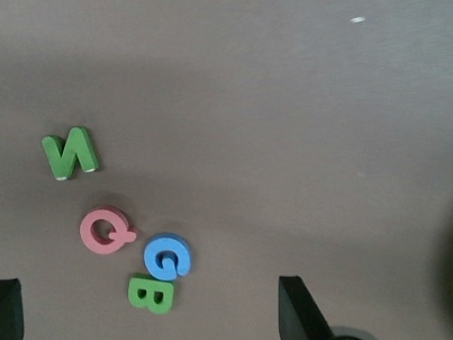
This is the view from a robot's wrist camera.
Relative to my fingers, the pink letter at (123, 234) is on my left.
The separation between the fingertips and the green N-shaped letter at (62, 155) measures 152 millimeters.
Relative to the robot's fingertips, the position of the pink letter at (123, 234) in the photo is higher.
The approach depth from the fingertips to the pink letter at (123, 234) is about 132 millimeters.
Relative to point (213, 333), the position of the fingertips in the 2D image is higher.
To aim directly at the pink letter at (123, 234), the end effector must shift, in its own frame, down.
